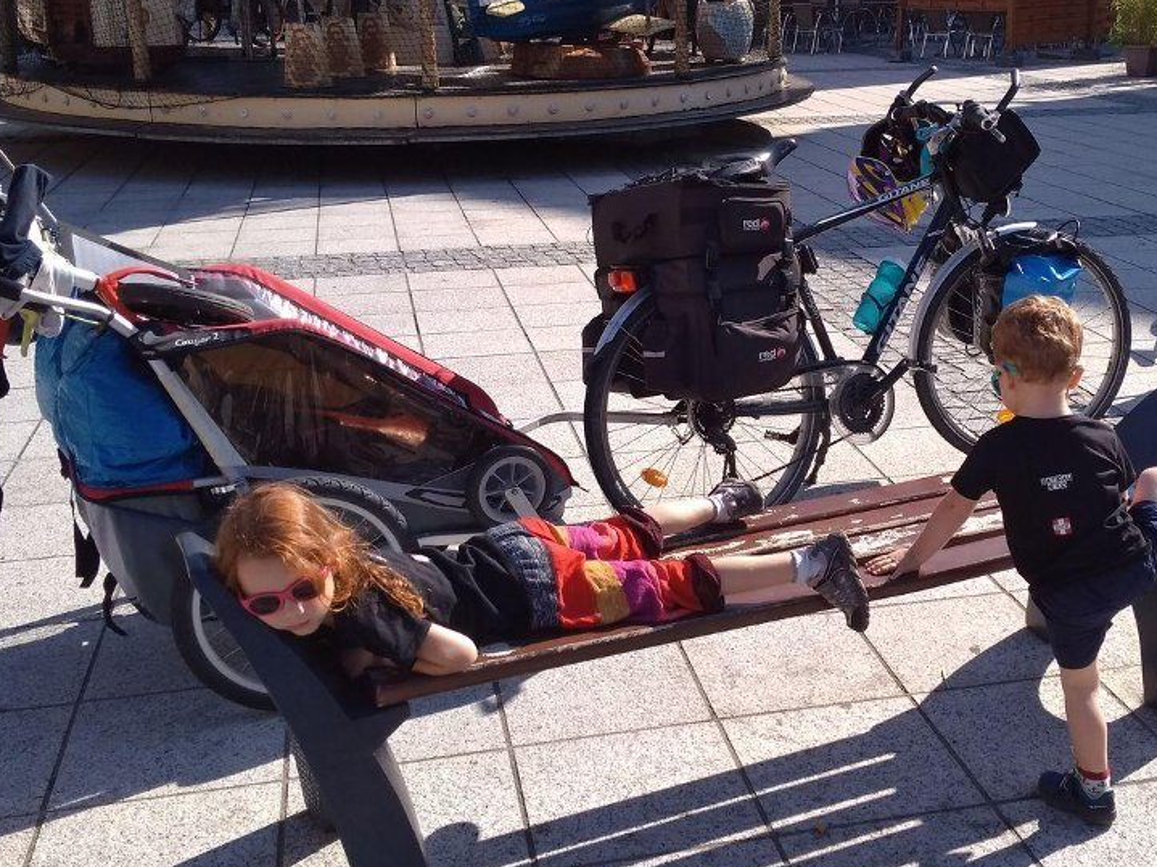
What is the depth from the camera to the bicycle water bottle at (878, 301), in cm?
504.3
